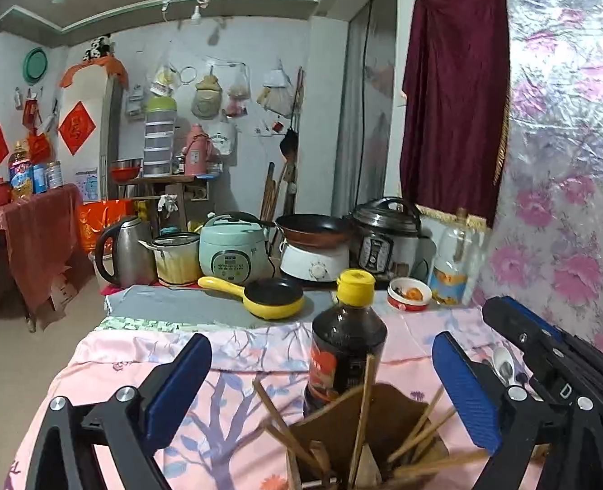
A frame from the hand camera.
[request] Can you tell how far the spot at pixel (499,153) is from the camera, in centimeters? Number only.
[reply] 54.1
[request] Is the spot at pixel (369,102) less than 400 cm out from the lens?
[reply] yes
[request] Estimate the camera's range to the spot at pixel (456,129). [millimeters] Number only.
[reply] 750
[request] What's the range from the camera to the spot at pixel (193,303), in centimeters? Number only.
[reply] 67.3
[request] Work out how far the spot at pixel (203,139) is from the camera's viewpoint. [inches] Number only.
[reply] 71.5
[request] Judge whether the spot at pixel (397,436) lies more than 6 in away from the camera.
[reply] yes
